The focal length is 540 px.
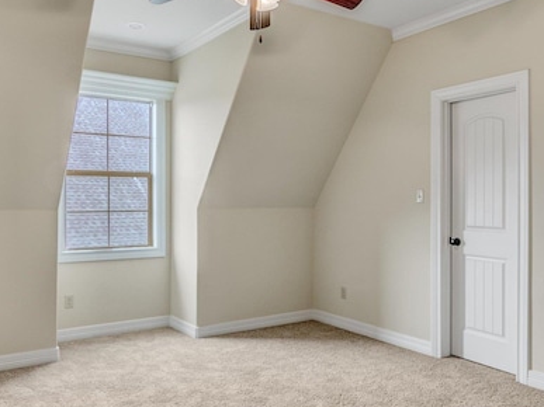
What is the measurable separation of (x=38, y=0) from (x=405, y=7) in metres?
2.50

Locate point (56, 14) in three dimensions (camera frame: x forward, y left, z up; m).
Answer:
(3.16, 1.27, 1.12)

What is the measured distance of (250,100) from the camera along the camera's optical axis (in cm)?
430

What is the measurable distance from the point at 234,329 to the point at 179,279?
2.23 ft

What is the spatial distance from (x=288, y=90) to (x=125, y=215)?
1.90 metres

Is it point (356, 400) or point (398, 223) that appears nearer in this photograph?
point (356, 400)

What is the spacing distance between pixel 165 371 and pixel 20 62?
7.39 feet

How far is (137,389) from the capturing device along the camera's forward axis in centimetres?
343

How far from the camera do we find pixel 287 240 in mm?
5268

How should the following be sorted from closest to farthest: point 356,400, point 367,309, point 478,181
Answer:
1. point 356,400
2. point 478,181
3. point 367,309

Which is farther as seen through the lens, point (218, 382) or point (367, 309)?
point (367, 309)

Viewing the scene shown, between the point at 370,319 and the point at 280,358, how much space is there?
3.44 ft

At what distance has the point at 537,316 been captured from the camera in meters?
3.47

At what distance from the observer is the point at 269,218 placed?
516cm

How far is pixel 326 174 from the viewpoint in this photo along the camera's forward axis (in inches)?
205

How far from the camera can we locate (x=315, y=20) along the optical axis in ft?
13.4

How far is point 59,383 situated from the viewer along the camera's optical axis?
350 cm

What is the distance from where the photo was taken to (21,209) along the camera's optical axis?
385cm

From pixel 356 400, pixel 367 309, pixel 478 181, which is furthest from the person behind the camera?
pixel 367 309

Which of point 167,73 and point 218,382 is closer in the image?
point 218,382

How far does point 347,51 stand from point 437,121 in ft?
3.05

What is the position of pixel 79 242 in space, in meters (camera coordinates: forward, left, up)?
(4.71, 1.70, -0.34)

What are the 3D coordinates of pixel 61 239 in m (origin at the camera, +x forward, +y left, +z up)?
(4.63, 1.82, -0.31)
